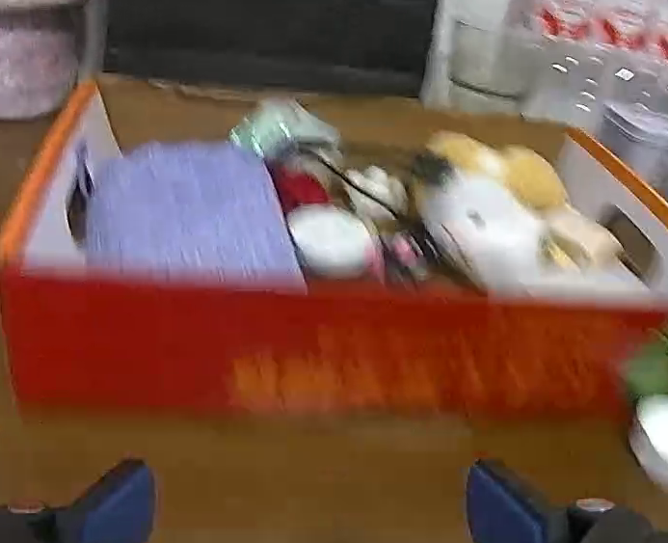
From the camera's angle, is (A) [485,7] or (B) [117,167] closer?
(B) [117,167]

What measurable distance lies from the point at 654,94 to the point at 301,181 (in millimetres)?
450

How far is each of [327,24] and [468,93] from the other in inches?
5.41

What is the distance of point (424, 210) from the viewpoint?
413mm

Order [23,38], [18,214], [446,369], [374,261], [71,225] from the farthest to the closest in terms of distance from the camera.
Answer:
[23,38]
[374,261]
[71,225]
[446,369]
[18,214]

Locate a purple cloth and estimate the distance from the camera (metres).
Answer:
[186,219], 0.333 metres

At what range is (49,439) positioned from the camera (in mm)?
255

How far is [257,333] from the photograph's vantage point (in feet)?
0.828

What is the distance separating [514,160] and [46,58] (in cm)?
36.1

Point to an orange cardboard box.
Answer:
(366, 362)

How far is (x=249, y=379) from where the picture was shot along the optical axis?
0.869 ft

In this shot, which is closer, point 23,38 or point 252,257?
point 252,257

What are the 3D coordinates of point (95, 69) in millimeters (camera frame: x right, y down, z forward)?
(-204, -175, 582)

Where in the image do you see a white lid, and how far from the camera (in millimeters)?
(333,239), 340 millimeters

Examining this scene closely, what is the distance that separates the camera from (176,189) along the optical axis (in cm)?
34.8

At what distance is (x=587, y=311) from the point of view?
0.883 feet

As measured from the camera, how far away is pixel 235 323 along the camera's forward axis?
249mm

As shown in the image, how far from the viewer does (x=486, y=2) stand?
0.631m

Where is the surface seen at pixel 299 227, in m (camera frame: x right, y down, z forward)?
(-0.016, -0.021, 0.343)

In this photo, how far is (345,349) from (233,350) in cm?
4.1
